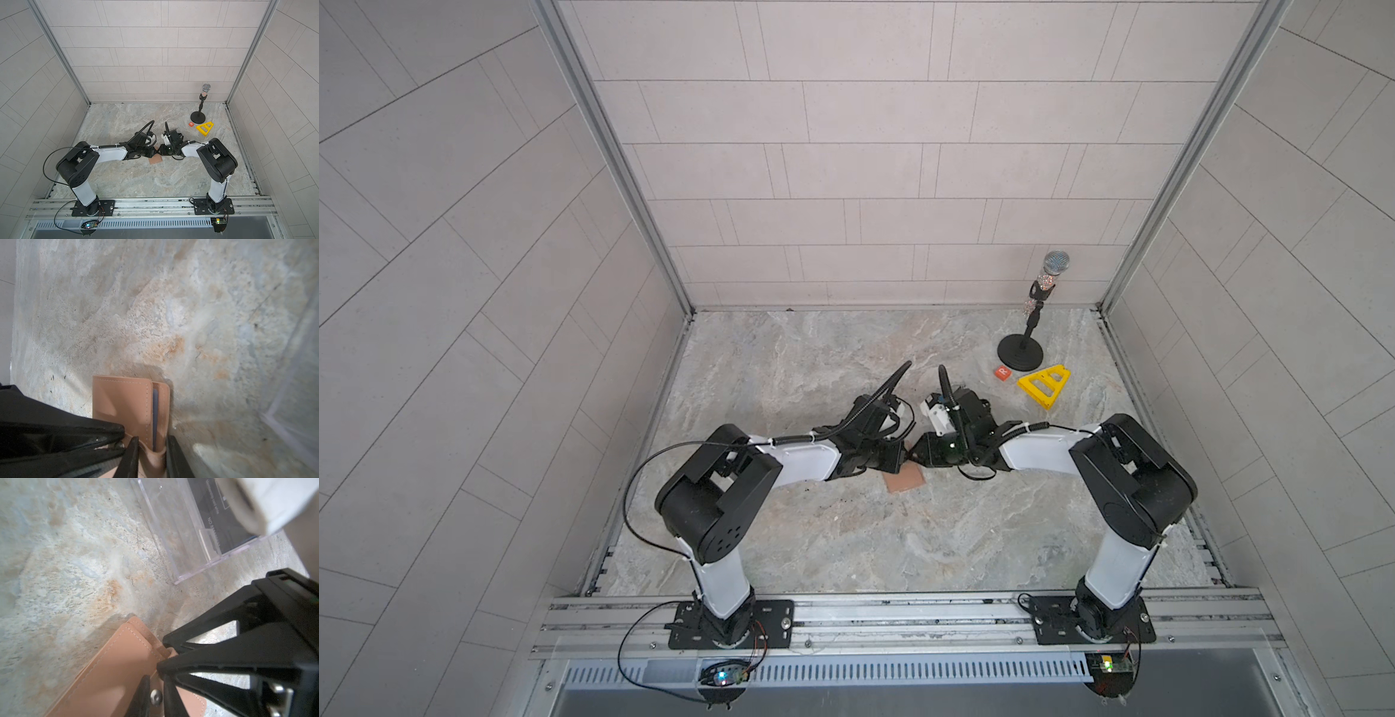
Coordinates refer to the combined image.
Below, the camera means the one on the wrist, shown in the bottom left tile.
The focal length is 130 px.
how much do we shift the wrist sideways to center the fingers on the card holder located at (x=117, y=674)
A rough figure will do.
left: 1 inch
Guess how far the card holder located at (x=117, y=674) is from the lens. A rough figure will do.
4 inches
